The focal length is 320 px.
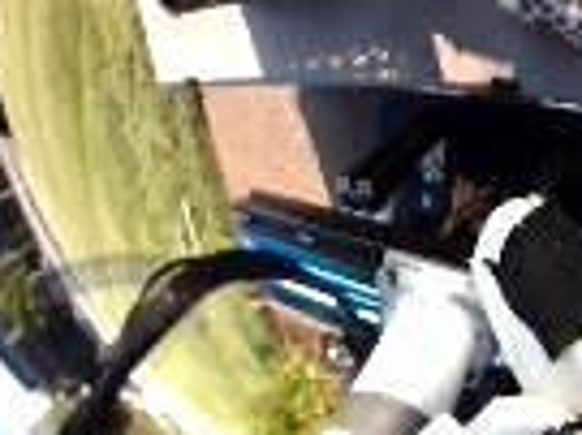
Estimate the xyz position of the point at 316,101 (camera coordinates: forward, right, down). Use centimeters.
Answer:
(113.9, 8.6, -42.2)

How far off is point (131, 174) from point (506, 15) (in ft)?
9.275

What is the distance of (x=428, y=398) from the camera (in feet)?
0.796

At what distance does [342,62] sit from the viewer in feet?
1.471

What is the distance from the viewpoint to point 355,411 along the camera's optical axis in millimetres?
249

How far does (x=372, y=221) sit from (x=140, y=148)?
90.34 inches

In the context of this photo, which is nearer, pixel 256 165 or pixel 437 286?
pixel 437 286

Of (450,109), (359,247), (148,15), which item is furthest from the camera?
(148,15)

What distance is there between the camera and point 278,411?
1.849m

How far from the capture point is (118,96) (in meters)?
2.133

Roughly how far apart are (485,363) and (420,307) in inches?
4.60

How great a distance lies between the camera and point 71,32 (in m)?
2.281

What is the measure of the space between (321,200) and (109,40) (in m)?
1.801

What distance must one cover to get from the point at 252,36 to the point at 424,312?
1.673ft

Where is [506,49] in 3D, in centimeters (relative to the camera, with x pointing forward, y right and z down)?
(29.8, 24.6, -19.8)

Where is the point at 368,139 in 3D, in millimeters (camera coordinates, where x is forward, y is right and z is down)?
(1087, 265, -270)

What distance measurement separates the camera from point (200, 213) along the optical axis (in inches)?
83.04

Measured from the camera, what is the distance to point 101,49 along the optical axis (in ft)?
6.597

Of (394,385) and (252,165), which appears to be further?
(252,165)

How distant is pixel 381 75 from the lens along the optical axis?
1.385 feet

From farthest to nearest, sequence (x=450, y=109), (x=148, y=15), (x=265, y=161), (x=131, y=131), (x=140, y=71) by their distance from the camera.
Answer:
1. (x=131, y=131)
2. (x=140, y=71)
3. (x=265, y=161)
4. (x=148, y=15)
5. (x=450, y=109)

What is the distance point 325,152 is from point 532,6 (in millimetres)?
1029

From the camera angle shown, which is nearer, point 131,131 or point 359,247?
point 359,247
